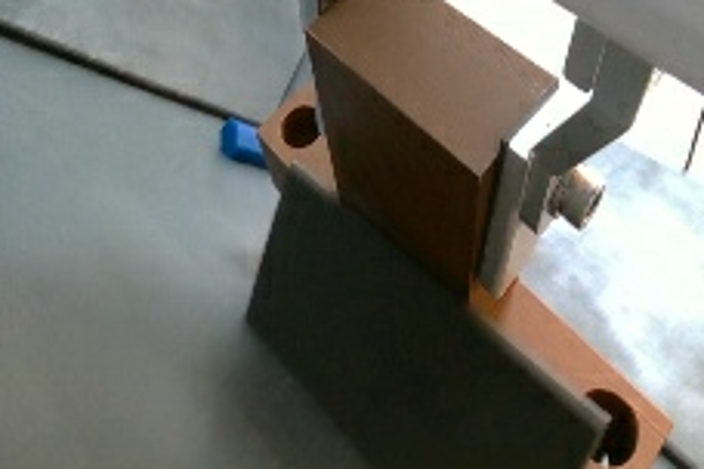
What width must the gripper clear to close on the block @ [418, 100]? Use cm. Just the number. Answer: 5.7
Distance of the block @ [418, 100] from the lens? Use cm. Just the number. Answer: 11.2
